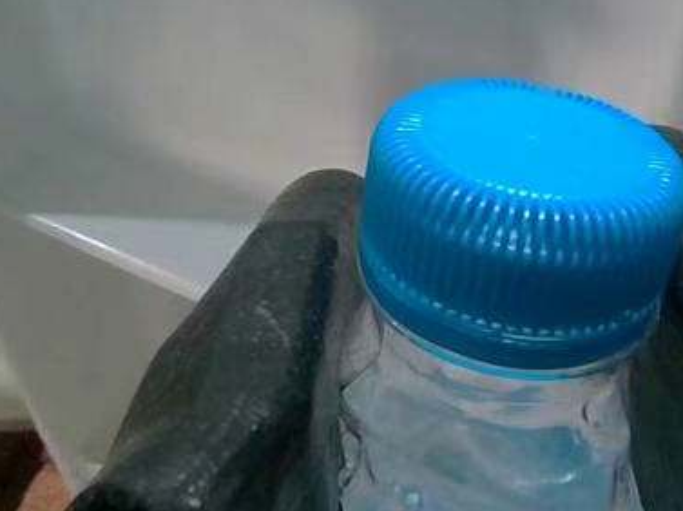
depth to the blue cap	6.0 cm.
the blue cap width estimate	2.8 cm.
